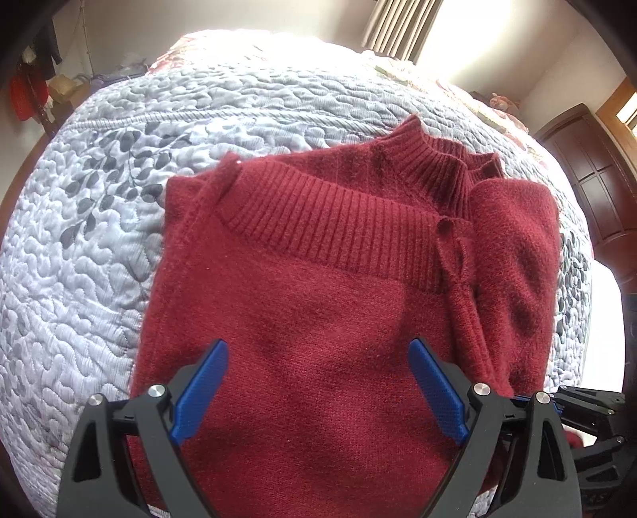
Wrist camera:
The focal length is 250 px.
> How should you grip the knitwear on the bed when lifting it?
Gently, without snagging the knit
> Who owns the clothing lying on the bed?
I can't tell who owns it from the photo.
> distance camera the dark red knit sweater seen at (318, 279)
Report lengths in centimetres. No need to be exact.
15
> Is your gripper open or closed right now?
My gripper is open, with a wide gap between its fingers.
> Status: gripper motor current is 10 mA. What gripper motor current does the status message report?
The status message reports a gripper motor current of 10 mA.
